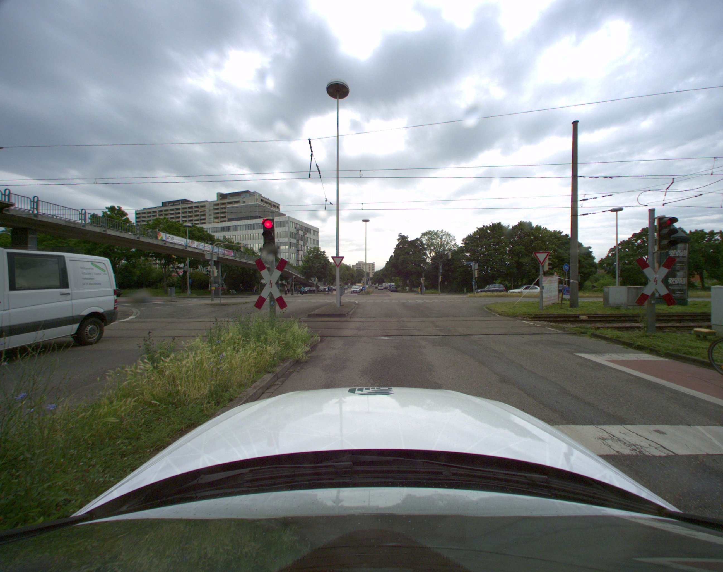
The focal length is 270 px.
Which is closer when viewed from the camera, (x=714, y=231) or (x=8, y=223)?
(x=8, y=223)

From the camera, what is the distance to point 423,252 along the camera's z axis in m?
65.5

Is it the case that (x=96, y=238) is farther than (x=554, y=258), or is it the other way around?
(x=554, y=258)

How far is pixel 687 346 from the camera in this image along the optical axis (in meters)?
5.93

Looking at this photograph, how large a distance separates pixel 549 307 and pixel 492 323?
7.87 metres

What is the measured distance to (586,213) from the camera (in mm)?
15427

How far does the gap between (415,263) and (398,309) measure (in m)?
57.9

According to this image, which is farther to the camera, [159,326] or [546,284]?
[546,284]

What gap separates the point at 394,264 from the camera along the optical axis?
220ft

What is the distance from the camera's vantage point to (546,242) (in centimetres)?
5188

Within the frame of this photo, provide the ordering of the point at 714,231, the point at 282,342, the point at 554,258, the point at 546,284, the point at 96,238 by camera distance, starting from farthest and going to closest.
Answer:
the point at 714,231, the point at 554,258, the point at 96,238, the point at 546,284, the point at 282,342

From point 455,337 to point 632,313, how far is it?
1346 cm

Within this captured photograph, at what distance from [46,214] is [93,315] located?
17.9 m

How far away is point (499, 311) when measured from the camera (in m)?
14.4

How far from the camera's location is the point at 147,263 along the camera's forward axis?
5935 centimetres

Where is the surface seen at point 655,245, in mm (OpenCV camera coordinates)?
(19340, -2529, 18101)

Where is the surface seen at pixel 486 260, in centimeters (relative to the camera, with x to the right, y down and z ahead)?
(2236, -445, 5066)

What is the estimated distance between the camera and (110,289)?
777 cm

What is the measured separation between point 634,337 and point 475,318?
5959 mm

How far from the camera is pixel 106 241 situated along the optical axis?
22375mm

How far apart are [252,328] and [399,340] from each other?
3.82 metres

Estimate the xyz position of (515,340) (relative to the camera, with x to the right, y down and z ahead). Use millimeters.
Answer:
(4033, 1489, 7346)

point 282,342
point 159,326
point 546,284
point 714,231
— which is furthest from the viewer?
point 714,231
